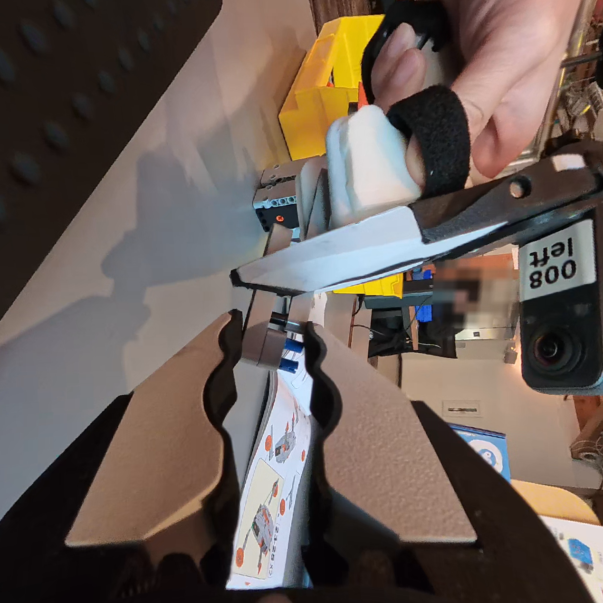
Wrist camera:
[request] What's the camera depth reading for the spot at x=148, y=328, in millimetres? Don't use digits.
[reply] Two hundred twelve millimetres.
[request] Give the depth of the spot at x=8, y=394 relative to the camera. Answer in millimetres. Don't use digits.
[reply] One hundred thirty-six millimetres.
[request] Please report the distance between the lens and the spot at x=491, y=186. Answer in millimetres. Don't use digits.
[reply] One hundred forty-five millimetres.
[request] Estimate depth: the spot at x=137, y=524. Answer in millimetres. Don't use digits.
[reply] Fifty-nine millimetres.
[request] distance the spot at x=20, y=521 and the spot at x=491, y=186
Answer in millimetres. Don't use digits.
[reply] One hundred sixty-three millimetres.
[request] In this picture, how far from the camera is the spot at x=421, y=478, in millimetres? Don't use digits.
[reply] Seventy-one millimetres.
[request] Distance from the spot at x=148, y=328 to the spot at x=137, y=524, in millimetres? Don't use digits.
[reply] One hundred sixty-five millimetres.
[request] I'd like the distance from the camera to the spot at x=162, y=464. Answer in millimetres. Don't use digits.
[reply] Seventy-one millimetres.
